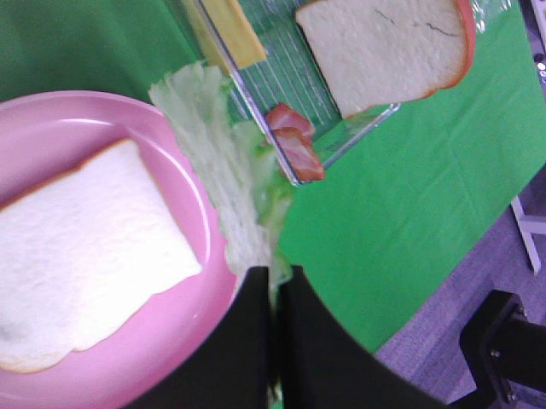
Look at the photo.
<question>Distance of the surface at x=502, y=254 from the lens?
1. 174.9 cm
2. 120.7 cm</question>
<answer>1</answer>
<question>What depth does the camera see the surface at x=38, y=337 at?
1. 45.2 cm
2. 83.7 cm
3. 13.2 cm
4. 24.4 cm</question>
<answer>4</answer>
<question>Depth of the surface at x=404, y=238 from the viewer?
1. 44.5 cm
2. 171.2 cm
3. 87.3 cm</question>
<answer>1</answer>
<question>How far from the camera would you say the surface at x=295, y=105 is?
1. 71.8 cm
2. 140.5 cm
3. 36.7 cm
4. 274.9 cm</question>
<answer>3</answer>
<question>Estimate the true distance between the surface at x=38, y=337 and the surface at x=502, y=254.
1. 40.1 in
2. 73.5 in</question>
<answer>2</answer>
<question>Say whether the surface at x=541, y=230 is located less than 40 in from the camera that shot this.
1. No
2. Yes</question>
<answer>1</answer>
